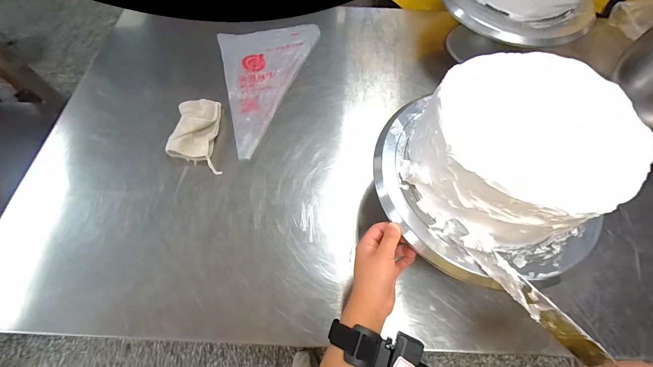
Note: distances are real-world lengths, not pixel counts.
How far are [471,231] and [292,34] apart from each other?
0.605 meters

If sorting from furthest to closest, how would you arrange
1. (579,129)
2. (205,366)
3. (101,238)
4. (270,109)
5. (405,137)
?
(205,366) > (270,109) > (101,238) > (405,137) > (579,129)

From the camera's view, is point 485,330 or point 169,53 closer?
point 485,330

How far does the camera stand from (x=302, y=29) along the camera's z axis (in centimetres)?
68.2

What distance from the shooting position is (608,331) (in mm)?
421

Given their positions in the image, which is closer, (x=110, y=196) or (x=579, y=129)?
(x=579, y=129)

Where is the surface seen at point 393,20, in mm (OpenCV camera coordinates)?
(171, -417, 715)

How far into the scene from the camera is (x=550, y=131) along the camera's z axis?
297 mm

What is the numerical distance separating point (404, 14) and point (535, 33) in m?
0.331

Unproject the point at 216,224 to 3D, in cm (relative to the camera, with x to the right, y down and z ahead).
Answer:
(-19.1, 7.2, 48.4)

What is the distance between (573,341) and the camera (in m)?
0.266

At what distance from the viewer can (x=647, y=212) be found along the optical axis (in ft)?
1.648

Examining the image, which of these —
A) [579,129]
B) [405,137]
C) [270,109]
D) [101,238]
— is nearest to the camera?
[579,129]

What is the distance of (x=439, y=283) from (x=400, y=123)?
26.0 centimetres

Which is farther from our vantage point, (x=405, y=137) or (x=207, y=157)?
(x=207, y=157)

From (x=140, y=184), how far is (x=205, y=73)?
0.906 ft

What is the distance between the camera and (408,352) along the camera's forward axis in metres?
0.298

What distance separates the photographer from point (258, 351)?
106.3 centimetres

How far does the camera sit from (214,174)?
0.517m

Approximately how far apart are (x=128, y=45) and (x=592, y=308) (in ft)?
3.328

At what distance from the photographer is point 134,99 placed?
0.574m

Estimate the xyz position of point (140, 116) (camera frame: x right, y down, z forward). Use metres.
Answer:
(-0.369, -0.134, 0.554)

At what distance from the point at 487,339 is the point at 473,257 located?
0.179m
